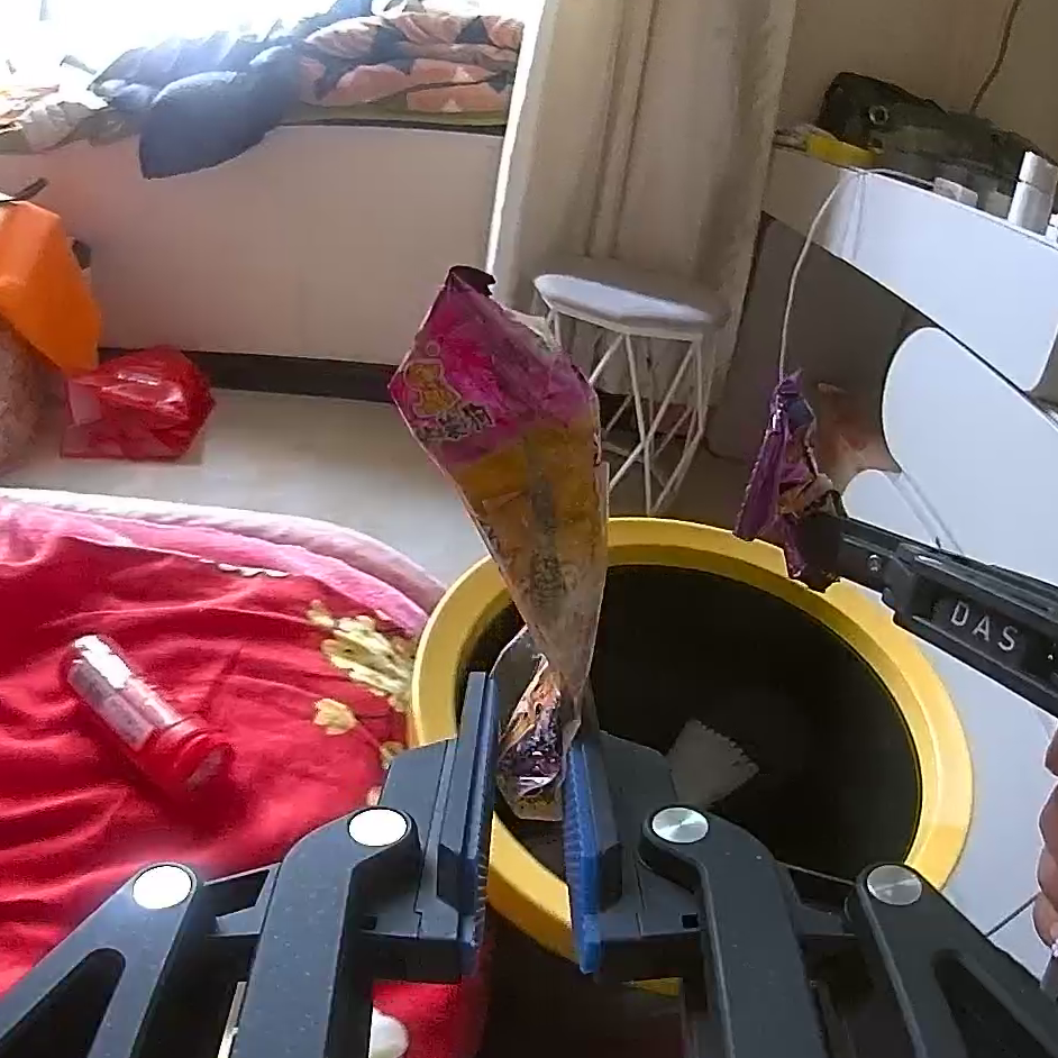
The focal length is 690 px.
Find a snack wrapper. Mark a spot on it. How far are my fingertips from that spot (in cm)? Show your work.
Where the fingertips would meet: at (514, 712), depth ≈ 13.1 cm
Snack wrapper: at (489, 397), depth ≈ 8.5 cm
Ahead = object depth − fingertip depth = 8.5 − 13.1 = -4.6 cm
Right of the fingertips ≈ -0.3 cm
Down from the fingertips ≈ -5.2 cm
Distance = √(ahead² + right² + down²) = √((-4.6)² + (-0.3)² + (-5.2)²) = 6.9 cm
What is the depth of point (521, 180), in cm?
107.6
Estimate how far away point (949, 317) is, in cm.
62.1
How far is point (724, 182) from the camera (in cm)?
118.5
